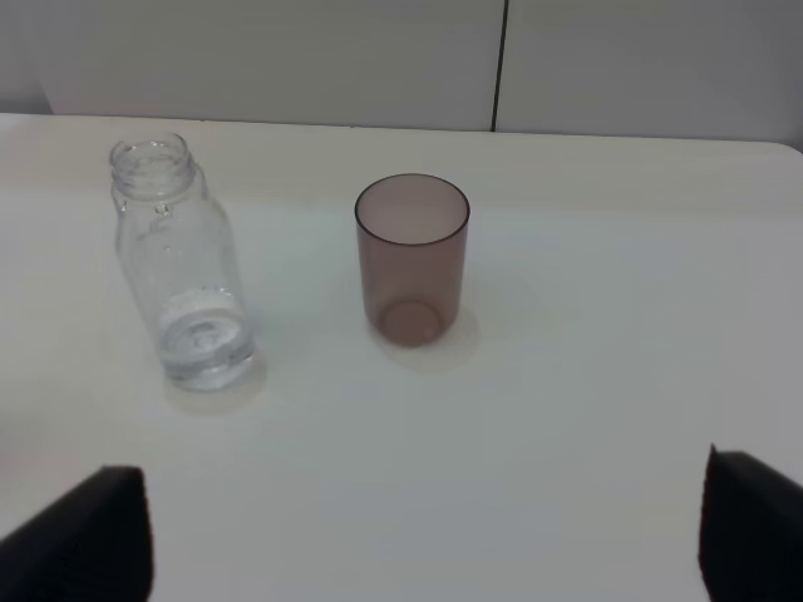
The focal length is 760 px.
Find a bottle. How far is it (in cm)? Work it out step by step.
Position in the image: (178, 266)
Endpoints: (123, 275), (233, 252)
Size in the image = sqrt((233 - 123)^2 + (275 - 252)^2) = 112 px
Actual size ≈ 6.2 cm
Depth = focal length * actual size / size in the image = 760 * 6.2 / 112 = 42.1 cm
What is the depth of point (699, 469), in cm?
46.1
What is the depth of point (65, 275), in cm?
57.1
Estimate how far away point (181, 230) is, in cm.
40.9
